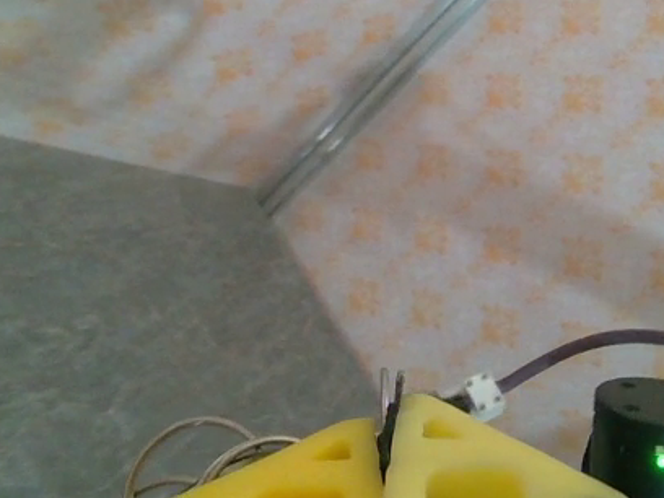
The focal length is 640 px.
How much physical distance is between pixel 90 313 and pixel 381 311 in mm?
390

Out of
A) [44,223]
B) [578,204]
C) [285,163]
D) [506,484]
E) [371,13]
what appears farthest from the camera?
[285,163]

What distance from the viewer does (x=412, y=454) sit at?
7.8 centimetres

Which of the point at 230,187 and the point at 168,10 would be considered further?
the point at 230,187

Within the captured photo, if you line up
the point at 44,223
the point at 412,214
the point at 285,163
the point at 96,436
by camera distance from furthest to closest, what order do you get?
the point at 285,163 → the point at 412,214 → the point at 44,223 → the point at 96,436

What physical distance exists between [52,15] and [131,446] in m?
0.361

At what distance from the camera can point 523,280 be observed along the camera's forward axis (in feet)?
2.394

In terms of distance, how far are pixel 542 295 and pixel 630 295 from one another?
0.095 metres

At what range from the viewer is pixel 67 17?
556mm

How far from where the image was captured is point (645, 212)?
65.9cm

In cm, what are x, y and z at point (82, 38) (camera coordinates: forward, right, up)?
(58.0, -22.5, 19.1)

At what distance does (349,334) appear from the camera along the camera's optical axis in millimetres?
859

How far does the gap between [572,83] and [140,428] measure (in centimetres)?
56.9

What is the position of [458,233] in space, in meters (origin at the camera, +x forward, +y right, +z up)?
(0.778, 0.155, 0.019)

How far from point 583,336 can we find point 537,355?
5.6 centimetres

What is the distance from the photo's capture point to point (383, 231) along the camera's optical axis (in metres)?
0.840

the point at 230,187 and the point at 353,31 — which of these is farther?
the point at 230,187

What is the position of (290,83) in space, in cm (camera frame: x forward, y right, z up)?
(77.6, -5.0, 20.2)

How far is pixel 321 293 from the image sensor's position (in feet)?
2.913

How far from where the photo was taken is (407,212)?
820mm

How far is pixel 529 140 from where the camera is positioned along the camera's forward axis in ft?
2.409

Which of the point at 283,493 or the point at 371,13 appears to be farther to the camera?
the point at 371,13

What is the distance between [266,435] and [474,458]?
1.781 feet
